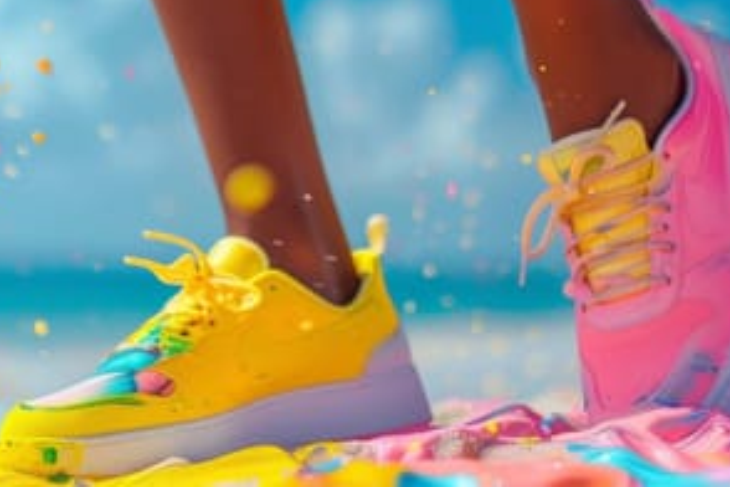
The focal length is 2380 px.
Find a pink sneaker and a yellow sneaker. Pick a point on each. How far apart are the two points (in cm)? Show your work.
Pink sneaker: pixel (671, 239), depth ~ 129.1 cm
Yellow sneaker: pixel (227, 371), depth ~ 139.4 cm
Difference in the image plane ~ 25.6 cm
Depth difference = 139.4 - 129.1 = 10.3 cm
Total distance = sqrt(difference in the image plane**2 + depth difference**2) = sqrt(25.6**2 + 10.3**2) = 27.6 cm
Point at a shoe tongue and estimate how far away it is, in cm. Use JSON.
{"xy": [609, 137], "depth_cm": 128.3}
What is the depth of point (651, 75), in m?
1.30
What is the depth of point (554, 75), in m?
1.30
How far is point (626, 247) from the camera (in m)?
1.30
